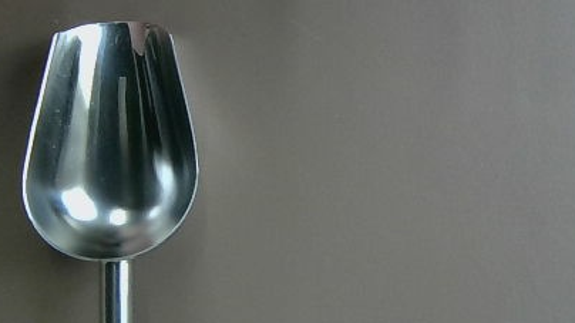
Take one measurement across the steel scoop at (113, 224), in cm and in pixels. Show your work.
Physical span ≈ 7.9 cm
Opposite edges: (26, 206), (166, 236)
Span in the image = √((166 - 26)² + (236 - 206)²) = 143 px
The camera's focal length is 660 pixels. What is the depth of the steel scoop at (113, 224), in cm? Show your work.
Distance from the camera = focal length · physical span / span in the image = 660 · 7.9 / 143 = 36.5 cm
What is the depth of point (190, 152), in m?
0.39
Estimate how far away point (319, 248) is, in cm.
43.0
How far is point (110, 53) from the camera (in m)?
0.40
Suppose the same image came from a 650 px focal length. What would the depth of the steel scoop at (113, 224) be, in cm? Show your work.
Distance from the camera = focal length · physical span / span in the image = 650 · 7.9 / 143 = 35.9 cm
